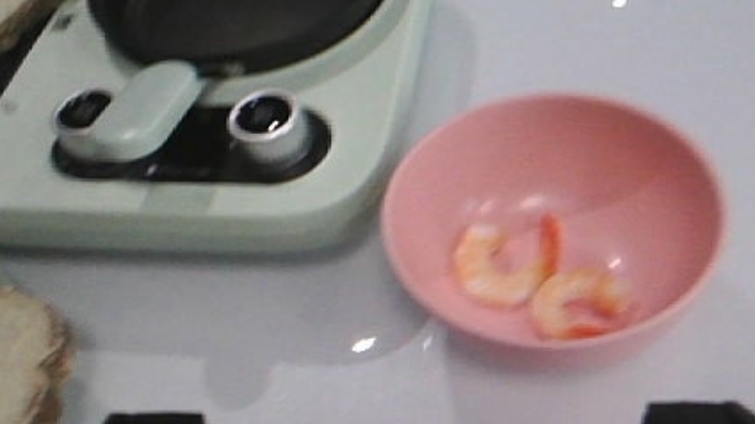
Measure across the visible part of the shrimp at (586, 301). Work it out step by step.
Actual size ≈ 3.8 cm
Opposite edges: (533, 315), (623, 293)
Size in the image = √((623 − 533)² + (315 − 293)²) = 93 px
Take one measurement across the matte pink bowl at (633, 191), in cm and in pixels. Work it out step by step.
Actual size ≈ 12.9 cm
Opposite edges: (387, 193), (718, 250)
Size in the image = √((718 − 387)² + (250 − 193)²) = 336 px
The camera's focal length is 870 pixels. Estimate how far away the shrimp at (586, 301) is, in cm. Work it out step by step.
Distance = focal length × actual size / size in the image = 870 × 3.8 / 93 = 35.5 cm
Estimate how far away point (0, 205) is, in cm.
39.5
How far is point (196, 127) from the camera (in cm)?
40.3
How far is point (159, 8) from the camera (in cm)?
47.3
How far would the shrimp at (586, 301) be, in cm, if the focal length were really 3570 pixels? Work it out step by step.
Distance = focal length × actual size / size in the image = 3570 × 3.8 / 93 = 145.9 cm
